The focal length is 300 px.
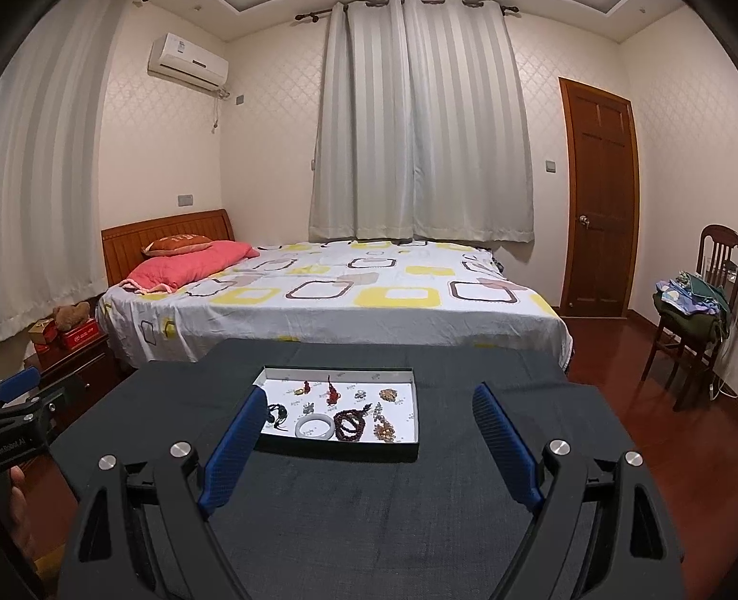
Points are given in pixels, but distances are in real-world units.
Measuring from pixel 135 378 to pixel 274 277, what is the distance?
790mm

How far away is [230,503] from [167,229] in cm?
198.3

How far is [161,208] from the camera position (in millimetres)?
1647

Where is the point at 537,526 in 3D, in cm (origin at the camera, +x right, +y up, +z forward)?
(3.9, -5.2, 4.4)

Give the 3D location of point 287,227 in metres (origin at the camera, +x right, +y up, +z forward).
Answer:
(-0.670, 0.605, 2.319)

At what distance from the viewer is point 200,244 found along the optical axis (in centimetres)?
157.4

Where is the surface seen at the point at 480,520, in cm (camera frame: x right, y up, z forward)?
(14.1, -27.6, 27.3)

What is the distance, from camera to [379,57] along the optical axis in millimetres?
1684

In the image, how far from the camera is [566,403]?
455mm

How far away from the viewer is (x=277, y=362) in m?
0.724

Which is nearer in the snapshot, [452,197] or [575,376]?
[575,376]

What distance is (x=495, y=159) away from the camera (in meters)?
1.798

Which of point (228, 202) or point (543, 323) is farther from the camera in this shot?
point (228, 202)

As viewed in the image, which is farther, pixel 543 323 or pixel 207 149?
pixel 207 149

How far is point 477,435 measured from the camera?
0.426m

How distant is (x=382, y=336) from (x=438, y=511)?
548 millimetres

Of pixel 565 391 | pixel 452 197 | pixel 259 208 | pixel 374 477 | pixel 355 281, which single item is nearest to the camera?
pixel 374 477

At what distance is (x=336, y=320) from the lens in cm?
84.2

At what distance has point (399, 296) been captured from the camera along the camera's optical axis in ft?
3.014

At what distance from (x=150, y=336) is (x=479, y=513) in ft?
4.288

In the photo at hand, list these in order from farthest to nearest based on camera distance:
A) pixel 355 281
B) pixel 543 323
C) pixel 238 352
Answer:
pixel 355 281 > pixel 238 352 > pixel 543 323

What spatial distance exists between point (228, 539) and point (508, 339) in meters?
0.786

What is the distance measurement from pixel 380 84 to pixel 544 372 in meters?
2.164
